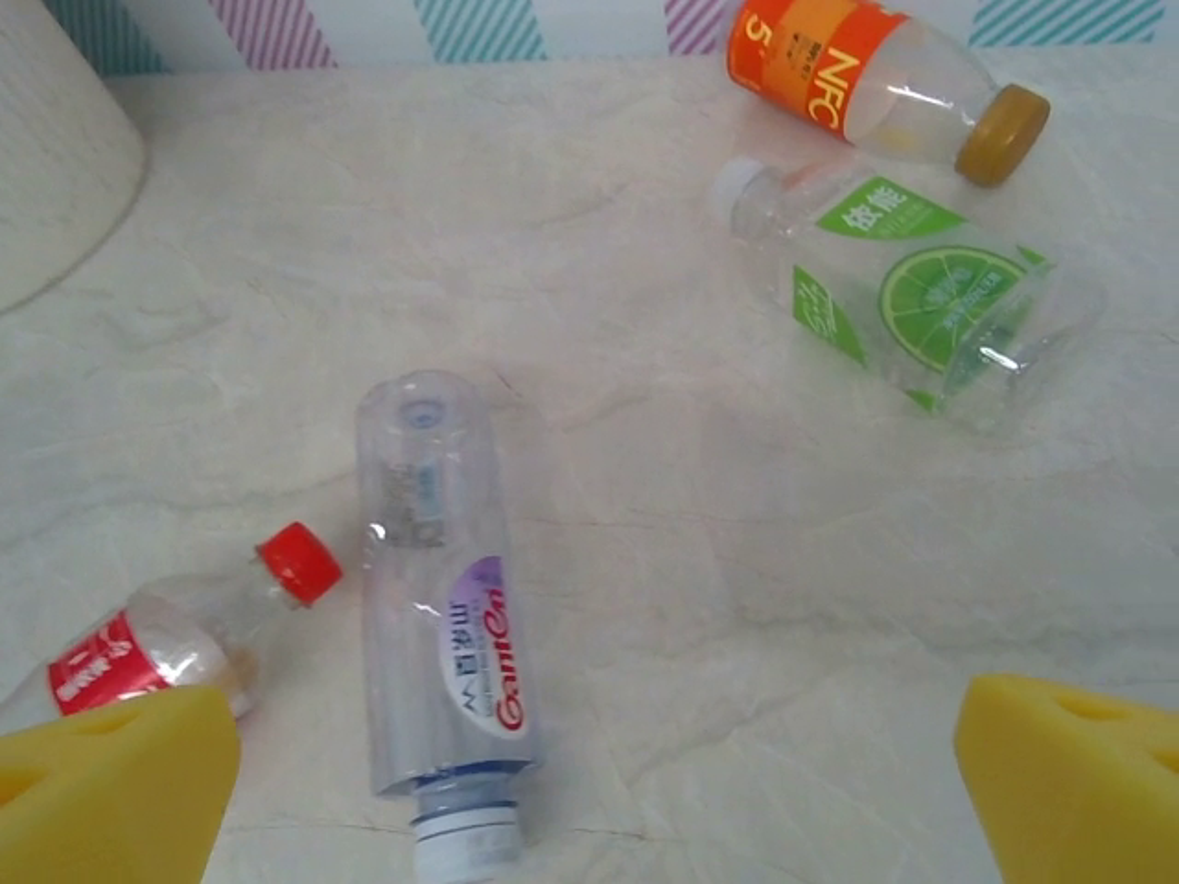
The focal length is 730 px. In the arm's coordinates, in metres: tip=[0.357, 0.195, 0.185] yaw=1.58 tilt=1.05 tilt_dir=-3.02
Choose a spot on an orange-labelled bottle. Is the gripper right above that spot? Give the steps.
Orange-labelled bottle: at (866, 81)
Where the gripper would land: (694, 834)
Offset right in the image ≈ 0.110 m
Offset up in the image ≈ 0.302 m
Image right, in the arm's axes = (cos(yaw), sin(yaw)) = (cos(1.58), sin(1.58)) = (-0.009, 1.000)
Image up, in the arm's axes = (-sin(yaw), cos(yaw)) = (-1.000, -0.009)
Move = offset right × image right + offset up × image up = 0.110 × (-0.009, 1.000) + 0.302 × (-1.000, -0.009) = (-0.303, 0.107) m
Target = tip + move = (0.357, 0.195) + (-0.303, 0.107) = (0.054, 0.302) m
Distance to move = √((-0.303)² + 0.107²) = 0.321 m
Lined up (within 0.02 m)? 0.321 ≥ 0.02, so no
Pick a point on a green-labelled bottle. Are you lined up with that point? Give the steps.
Green-labelled bottle: at (905, 284)
Where the gripper would land: (694, 834)
Offset right in the image ≈ 0.095 m
Offset up in the image ≈ 0.168 m
Image right, in the arm's axes = (cos(yaw), sin(yaw)) = (cos(1.58), sin(1.58)) = (-0.009, 1.000)
Image up, in the arm's axes = (-sin(yaw), cos(yaw)) = (-1.000, -0.009)
Move = offset right × image right + offset up × image up = 0.095 × (-0.009, 1.000) + 0.168 × (-1.000, -0.009) = (-0.169, 0.093) m
Target = tip + move = (0.357, 0.195) + (-0.169, 0.093) = (0.188, 0.288) m
Distance to move = √((-0.169)² + 0.093²) = 0.193 m
Lined up (within 0.02 m)? 0.193 ≥ 0.02, so no
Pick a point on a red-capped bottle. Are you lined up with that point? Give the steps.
Red-capped bottle: at (177, 645)
Where the gripper would land: (694, 834)
Offset right in the image ≈ -0.171 m
Offset up in the image ≈ 0.058 m
Image right, in the arm's axes = (cos(yaw), sin(yaw)) = (cos(1.58), sin(1.58)) = (-0.009, 1.000)
Image up, in the arm's axes = (-sin(yaw), cos(yaw)) = (-1.000, -0.009)
Move = offset right × image right + offset up × image up = -0.171 × (-0.009, 1.000) + 0.058 × (-1.000, -0.009) = (-0.056, -0.172) m
Target = tip + move = (0.357, 0.195) + (-0.056, -0.172) = (0.301, 0.023) m
Distance to move = √((-0.056)² + (-0.172)²) = 0.181 m
Lined up (within 0.02 m)? 0.181 ≥ 0.02, so no
